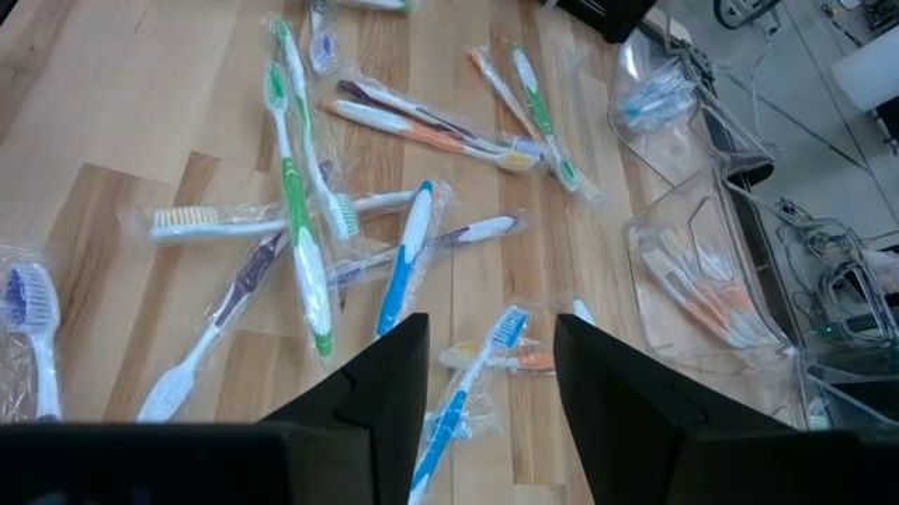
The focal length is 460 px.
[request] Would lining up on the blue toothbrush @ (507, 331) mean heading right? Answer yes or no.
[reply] Yes
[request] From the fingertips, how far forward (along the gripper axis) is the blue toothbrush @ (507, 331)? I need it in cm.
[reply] 15.8 cm
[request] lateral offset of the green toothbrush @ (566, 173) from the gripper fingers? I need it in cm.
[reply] 9.7 cm to the right
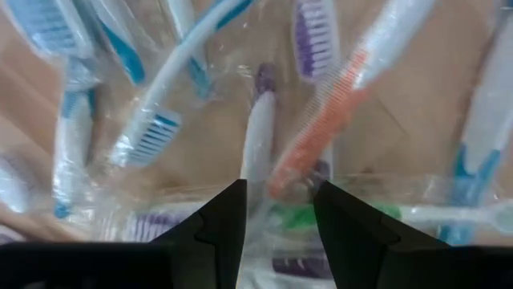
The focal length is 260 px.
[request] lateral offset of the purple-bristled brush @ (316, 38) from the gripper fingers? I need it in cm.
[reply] 1.0 cm to the right
